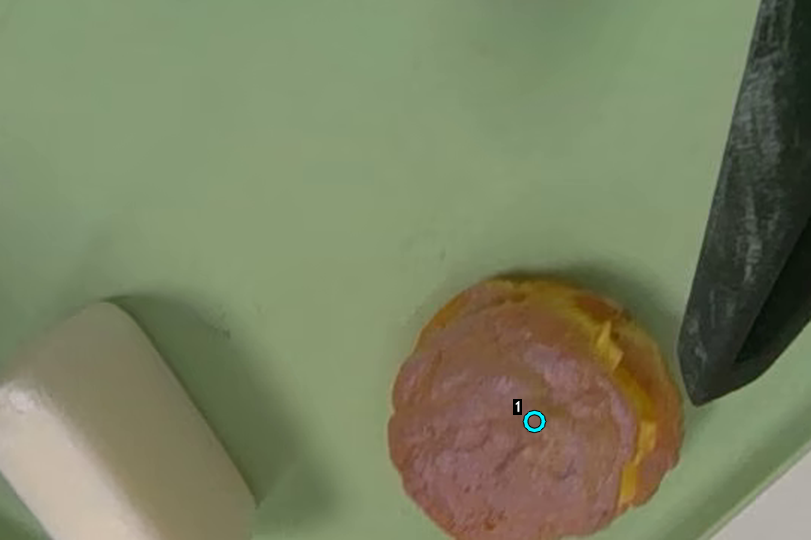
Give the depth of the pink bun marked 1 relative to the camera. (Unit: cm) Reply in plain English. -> 22.9 centimeters.
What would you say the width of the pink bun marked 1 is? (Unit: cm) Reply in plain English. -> Best guess: 7.7 centimeters.
